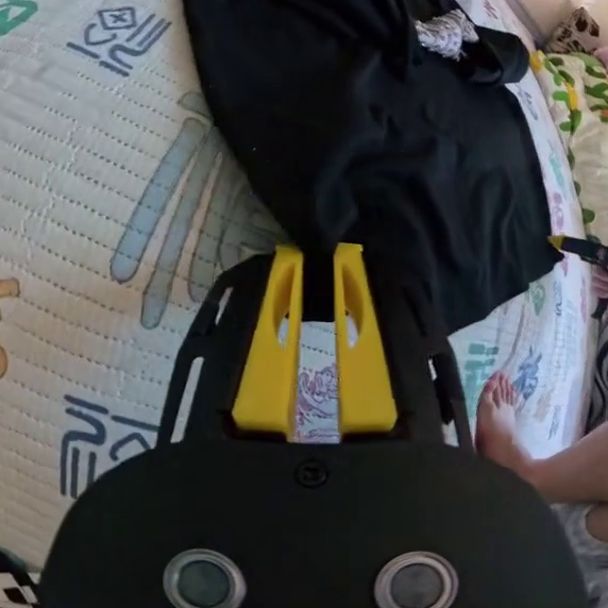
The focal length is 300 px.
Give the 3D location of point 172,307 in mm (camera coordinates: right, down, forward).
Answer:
(-71, 4, 155)

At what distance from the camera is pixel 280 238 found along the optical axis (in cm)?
18.5

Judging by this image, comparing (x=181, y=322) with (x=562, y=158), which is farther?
(x=562, y=158)

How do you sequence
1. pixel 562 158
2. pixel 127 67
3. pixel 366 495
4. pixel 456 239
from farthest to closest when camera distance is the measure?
pixel 562 158 > pixel 456 239 > pixel 127 67 > pixel 366 495

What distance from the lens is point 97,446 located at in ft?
0.441

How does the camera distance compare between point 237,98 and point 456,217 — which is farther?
point 456,217

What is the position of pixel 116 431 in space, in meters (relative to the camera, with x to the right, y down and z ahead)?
(-0.101, 0.074, 0.140)

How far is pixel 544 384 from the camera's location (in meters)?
0.424

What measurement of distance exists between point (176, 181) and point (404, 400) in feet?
0.519

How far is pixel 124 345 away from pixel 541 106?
106.0cm

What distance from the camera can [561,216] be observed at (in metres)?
0.498

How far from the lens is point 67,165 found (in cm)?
12.3

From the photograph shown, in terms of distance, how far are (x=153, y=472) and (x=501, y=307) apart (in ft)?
1.294

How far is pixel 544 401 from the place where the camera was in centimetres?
42.9

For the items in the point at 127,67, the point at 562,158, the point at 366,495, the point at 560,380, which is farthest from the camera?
the point at 562,158

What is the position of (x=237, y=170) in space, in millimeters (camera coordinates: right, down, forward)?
(-43, -82, 171)

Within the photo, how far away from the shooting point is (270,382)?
0.075 m

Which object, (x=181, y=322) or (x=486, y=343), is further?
(x=486, y=343)

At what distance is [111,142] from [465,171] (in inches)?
12.87

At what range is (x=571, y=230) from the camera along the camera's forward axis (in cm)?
54.7

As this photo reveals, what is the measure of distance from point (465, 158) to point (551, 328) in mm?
375

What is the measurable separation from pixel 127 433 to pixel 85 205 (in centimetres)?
12.4

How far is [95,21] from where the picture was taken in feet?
0.377
